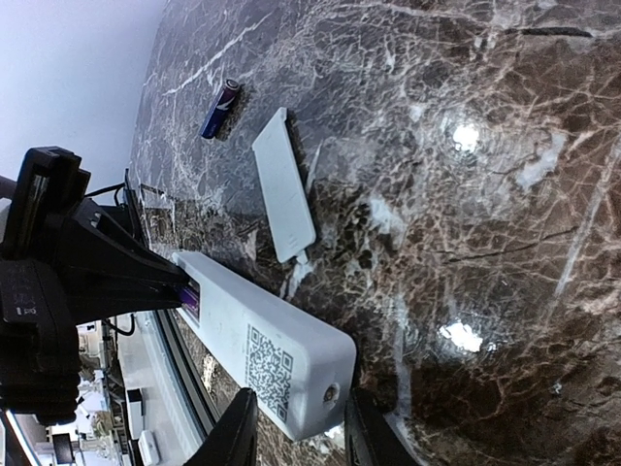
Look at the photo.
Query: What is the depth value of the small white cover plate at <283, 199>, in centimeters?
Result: The depth is 12.9 centimeters.
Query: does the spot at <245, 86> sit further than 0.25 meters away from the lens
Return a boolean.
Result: false
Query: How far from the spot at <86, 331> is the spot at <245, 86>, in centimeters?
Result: Roughly 137.4 centimeters in a straight line.
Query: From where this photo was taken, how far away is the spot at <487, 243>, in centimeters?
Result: That's 6.7 centimeters.
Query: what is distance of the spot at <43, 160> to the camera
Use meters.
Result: Somewhere near 0.110 meters.
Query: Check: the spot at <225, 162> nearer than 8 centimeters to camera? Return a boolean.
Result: false
